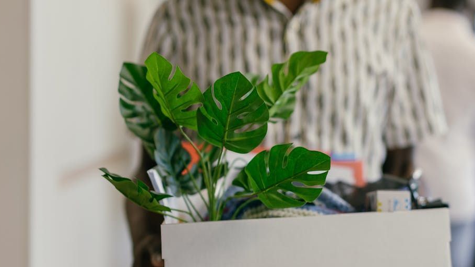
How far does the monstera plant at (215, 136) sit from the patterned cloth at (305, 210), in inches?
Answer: Roughly 7.7 in in a straight line.
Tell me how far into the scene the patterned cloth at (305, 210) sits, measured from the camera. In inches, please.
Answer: The camera is 67.0 in from the patterned cloth at (305, 210).
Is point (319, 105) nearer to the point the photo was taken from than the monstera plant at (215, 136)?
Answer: no
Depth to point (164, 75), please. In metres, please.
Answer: Around 1.567 m.
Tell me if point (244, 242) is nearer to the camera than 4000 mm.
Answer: yes
